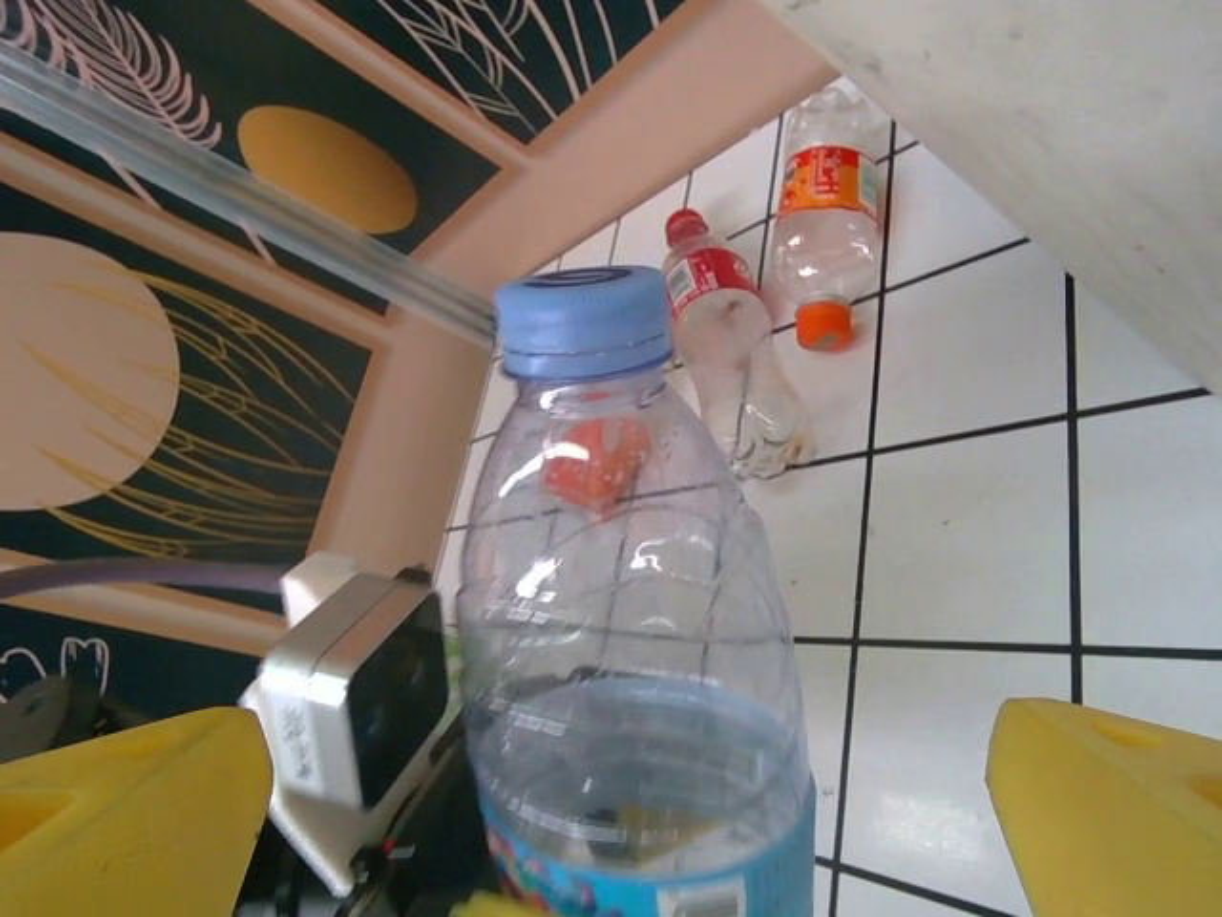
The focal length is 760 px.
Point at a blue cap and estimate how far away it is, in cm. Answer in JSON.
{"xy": [583, 323], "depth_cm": 12.6}
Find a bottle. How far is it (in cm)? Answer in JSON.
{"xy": [753, 411], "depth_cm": 48.0}
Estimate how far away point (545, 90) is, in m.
0.606
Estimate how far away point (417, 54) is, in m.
0.594
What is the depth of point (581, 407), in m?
0.134
